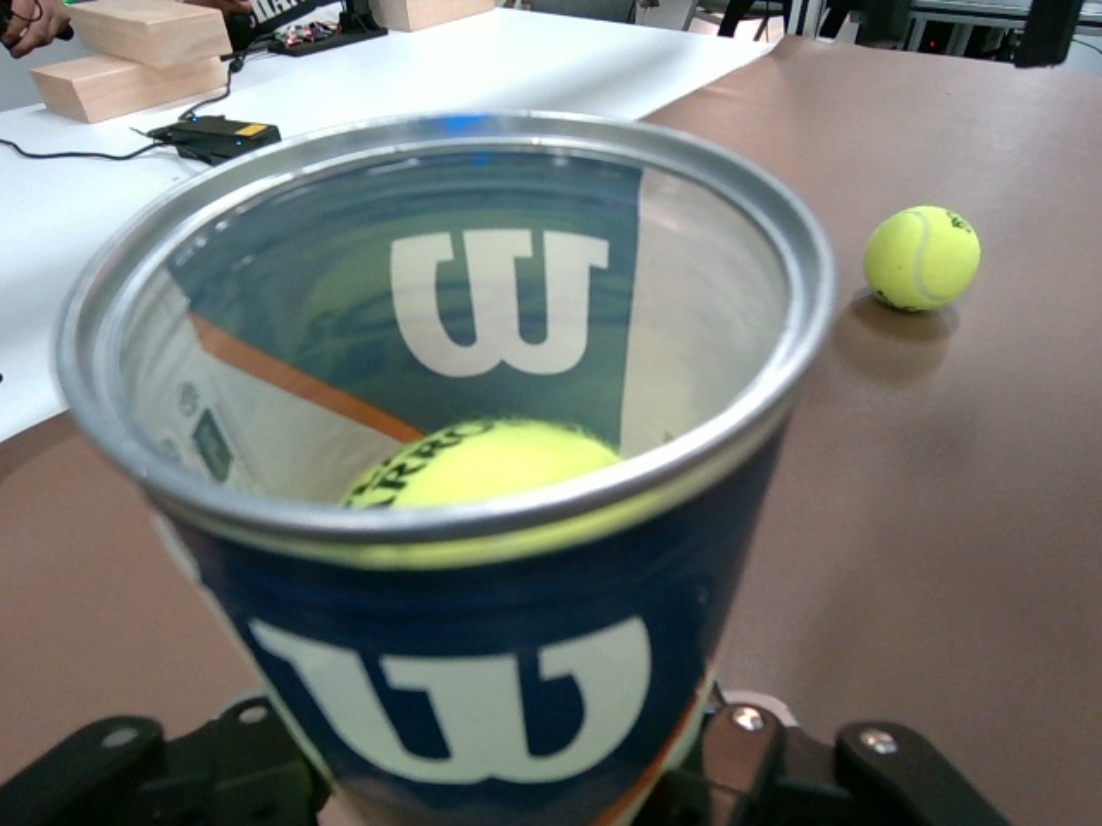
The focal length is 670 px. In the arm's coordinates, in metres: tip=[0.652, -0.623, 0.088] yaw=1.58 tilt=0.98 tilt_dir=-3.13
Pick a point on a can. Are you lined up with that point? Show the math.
Can: pixel (484, 690)
Spot straight below the gripper: (514, 672)
Error right in the picture ~ 0.004 m
Error up in the picture ~ -0.051 m
Picture right, in the arm's axes = (cos(yaw), sin(yaw)) = (cos(1.58), sin(1.58)) = (-0.009, 1.000)
Picture up, in the arm's axes = (-sin(yaw), cos(yaw)) = (-1.000, -0.009)
Move = error right * picture right + error up * picture up = 0.004 * (-0.009, 1.000) + (-0.051) * (-1.000, -0.009) = (0.051, 0.004) m
Goal = tip + move = (0.652, -0.623) + (0.051, 0.004) = (0.703, -0.619) m
Distance to move = sqrt(0.051**2 + 0.004**2) = 0.051 m
Lined up (within 0.02 m)? 0.051 >= 0.02, so no
